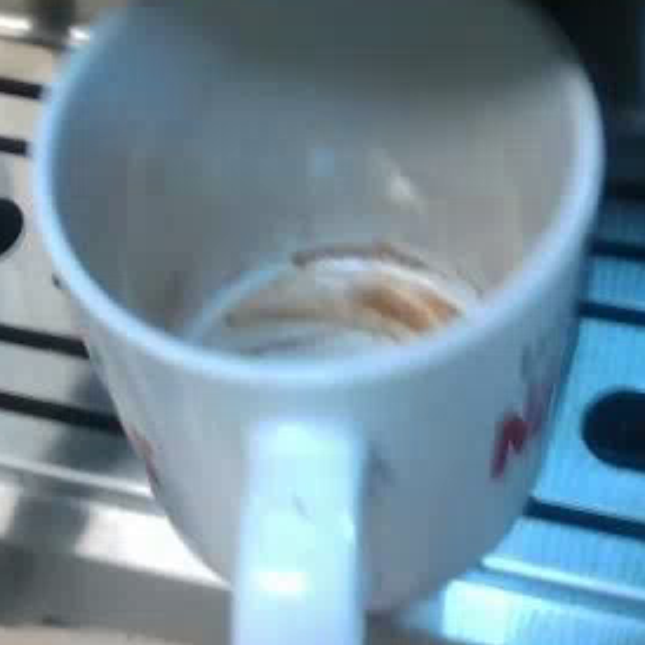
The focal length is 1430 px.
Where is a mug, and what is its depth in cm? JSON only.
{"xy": [358, 109], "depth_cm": 25.0}
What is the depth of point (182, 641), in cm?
30.9
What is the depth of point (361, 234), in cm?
27.4
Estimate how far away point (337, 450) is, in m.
0.20
